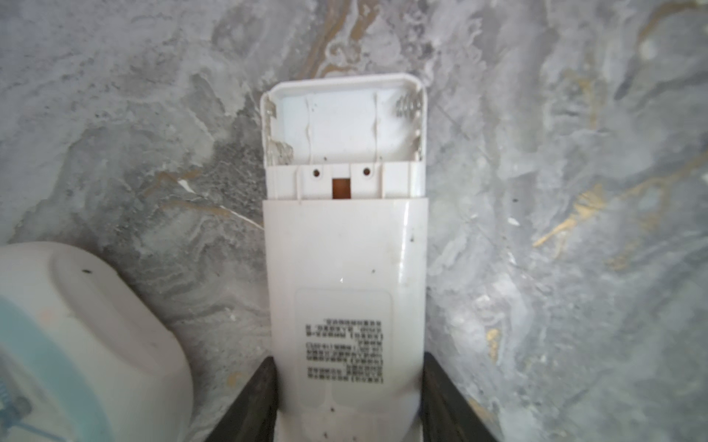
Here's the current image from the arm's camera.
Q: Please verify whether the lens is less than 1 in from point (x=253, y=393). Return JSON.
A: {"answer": false}
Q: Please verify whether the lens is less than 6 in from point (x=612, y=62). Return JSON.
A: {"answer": true}
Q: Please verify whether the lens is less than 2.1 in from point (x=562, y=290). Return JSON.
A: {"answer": false}
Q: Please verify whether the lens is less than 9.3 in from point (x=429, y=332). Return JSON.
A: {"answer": true}
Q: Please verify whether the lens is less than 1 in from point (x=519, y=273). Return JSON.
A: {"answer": false}
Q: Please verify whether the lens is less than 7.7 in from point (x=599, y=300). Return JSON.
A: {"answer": true}
